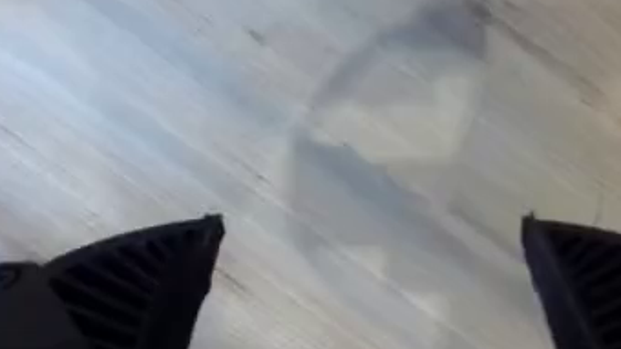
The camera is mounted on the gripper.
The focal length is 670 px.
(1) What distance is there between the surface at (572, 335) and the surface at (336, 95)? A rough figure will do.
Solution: 9 inches
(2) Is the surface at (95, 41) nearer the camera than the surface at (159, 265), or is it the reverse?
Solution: The surface at (159, 265)
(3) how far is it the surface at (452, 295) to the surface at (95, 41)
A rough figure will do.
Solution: 9 inches
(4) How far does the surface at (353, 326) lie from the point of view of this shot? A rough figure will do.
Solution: 15 inches
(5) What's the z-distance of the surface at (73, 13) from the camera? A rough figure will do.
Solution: 14 inches
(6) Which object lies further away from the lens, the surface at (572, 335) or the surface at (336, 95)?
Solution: The surface at (336, 95)
